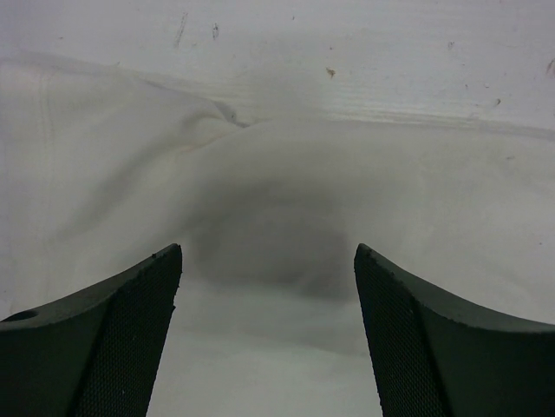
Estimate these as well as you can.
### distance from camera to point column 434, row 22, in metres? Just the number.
0.144

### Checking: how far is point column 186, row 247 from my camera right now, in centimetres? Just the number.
17.1

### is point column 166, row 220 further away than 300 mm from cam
No.

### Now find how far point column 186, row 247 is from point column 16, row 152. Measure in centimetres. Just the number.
9.5

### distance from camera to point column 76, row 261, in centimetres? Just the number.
17.6

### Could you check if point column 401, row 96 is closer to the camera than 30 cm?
Yes.

